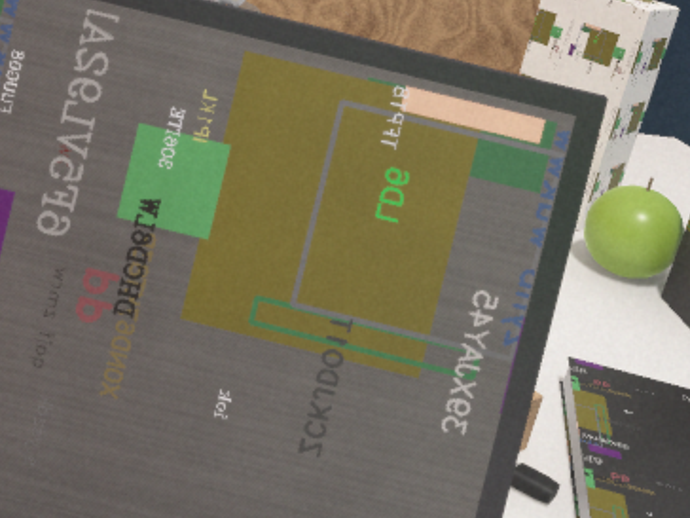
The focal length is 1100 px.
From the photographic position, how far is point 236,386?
372mm

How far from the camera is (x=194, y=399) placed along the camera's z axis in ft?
1.22

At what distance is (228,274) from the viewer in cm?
36.9

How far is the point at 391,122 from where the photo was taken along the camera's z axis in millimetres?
364

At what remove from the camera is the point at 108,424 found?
373 mm

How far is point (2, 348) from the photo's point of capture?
0.37m

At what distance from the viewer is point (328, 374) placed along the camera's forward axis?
14.62 inches

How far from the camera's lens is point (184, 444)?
374mm

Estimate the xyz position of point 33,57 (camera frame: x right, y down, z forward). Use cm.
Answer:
(-10.5, -6.8, 36.3)

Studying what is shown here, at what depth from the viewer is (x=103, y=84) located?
36.4 centimetres
